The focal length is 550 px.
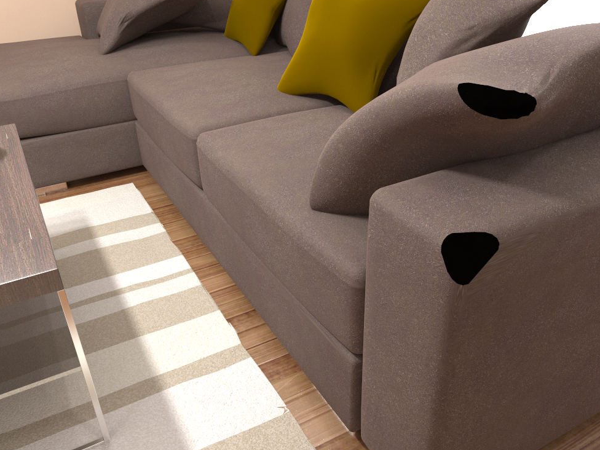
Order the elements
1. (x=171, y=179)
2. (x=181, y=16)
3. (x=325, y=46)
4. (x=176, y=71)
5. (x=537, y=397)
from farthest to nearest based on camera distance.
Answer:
(x=181, y=16)
(x=176, y=71)
(x=171, y=179)
(x=325, y=46)
(x=537, y=397)

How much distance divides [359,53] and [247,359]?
1.10 metres

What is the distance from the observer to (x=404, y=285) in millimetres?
979

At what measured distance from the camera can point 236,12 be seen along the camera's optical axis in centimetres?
299

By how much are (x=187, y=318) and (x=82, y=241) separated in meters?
0.76

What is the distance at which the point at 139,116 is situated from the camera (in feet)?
8.58

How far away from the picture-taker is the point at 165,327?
1.84 m

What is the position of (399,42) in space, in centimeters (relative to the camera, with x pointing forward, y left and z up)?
(189, -35, 63)

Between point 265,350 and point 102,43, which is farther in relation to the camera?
point 102,43

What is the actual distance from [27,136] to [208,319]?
1.44m

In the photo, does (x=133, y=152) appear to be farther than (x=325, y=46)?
Yes

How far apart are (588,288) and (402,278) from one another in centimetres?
39

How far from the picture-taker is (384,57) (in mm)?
1897

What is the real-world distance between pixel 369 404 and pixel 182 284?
1.02 m

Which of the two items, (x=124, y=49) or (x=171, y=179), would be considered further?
(x=124, y=49)

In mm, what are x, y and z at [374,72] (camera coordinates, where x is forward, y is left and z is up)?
(1907, -261, 532)

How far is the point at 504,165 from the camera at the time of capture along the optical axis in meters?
1.08

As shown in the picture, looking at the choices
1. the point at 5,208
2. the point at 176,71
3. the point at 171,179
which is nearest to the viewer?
the point at 5,208

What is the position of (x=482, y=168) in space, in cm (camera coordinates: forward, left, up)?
(107, -36, 11)

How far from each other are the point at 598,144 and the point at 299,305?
2.63 ft

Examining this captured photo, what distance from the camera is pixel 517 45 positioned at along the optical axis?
1.08 m

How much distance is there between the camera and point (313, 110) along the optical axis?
205 centimetres

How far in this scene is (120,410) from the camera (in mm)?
1530
